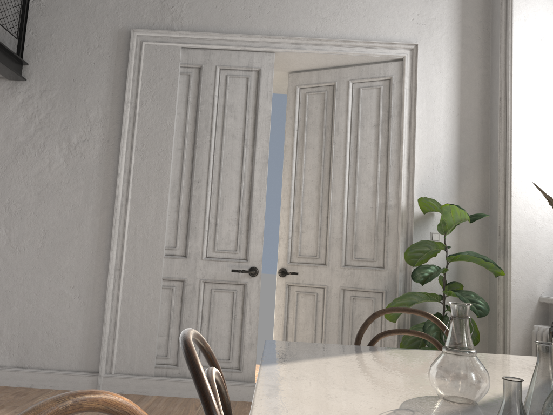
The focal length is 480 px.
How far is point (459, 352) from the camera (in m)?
1.039
